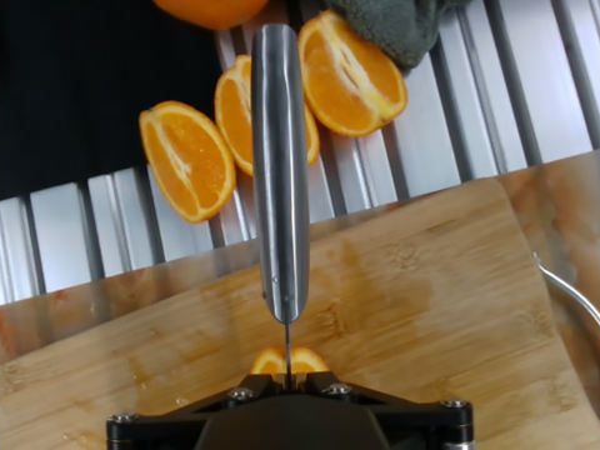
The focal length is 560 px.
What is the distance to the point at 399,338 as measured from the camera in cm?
32.7

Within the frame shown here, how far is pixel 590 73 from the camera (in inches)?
13.73

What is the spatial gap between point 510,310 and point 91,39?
1.034 feet

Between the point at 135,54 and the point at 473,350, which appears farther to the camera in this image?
the point at 135,54

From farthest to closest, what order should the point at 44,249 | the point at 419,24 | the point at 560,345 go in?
the point at 44,249
the point at 419,24
the point at 560,345

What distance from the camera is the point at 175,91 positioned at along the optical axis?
1.209ft

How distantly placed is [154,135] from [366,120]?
0.126 meters

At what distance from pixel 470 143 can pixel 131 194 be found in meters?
0.218

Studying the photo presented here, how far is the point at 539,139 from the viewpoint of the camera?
34.8cm

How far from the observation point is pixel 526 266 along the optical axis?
325 mm

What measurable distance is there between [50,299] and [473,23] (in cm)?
32.1

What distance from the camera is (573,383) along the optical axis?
1.039 ft

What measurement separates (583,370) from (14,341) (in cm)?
35.0

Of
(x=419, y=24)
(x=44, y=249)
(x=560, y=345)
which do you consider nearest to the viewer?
(x=560, y=345)

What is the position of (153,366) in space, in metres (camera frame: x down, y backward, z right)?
(0.085, -0.338, -0.088)

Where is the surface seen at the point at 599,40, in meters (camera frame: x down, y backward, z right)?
(-0.113, -0.350, 0.183)

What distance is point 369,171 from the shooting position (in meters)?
0.355

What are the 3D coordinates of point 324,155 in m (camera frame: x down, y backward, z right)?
(-0.044, -0.359, 0.015)

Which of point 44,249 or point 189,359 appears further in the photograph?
point 44,249

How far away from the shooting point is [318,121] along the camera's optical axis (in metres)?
0.361

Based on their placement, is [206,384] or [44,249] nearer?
[206,384]

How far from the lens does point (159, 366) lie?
33.7 centimetres

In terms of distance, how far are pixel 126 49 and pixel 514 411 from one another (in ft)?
1.072
